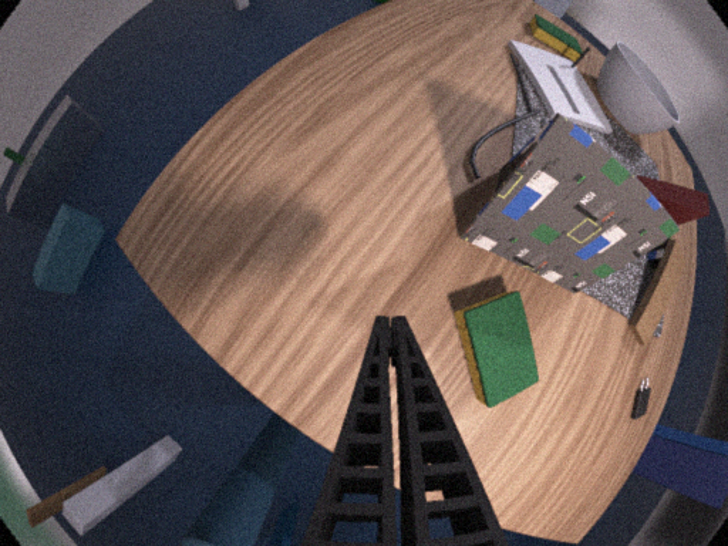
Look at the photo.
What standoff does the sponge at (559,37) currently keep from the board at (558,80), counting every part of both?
42 mm
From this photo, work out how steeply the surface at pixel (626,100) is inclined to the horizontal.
75°
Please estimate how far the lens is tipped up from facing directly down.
8°
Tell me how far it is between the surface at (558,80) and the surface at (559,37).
157 mm
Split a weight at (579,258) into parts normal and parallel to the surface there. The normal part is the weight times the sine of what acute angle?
17°
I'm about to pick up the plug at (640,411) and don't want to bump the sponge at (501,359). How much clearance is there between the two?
264 mm
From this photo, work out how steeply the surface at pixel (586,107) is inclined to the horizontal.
0°
